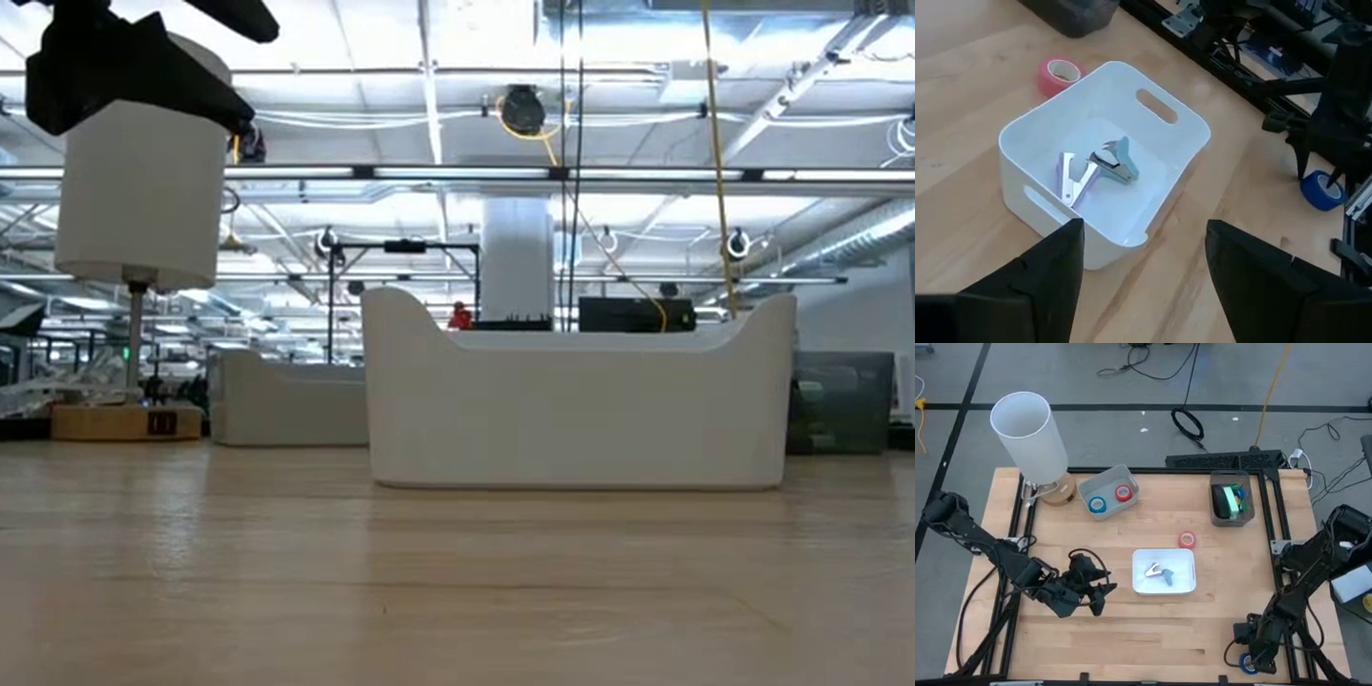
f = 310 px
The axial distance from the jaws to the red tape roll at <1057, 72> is 12.9 in.
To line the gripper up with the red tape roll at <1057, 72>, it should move 3.4 in to the left and 1.7 in up.
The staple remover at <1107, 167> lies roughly 8.9 in from the fingertips.
